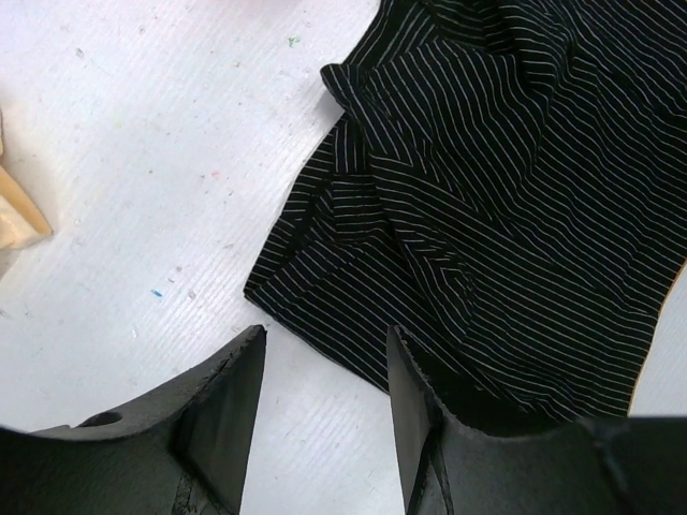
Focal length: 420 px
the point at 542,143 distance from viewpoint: 237 millimetres
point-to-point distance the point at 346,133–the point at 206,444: 182 millimetres
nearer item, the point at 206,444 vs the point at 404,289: the point at 206,444
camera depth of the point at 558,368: 248 millimetres
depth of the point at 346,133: 228 millimetres
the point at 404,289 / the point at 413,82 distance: 113 millimetres
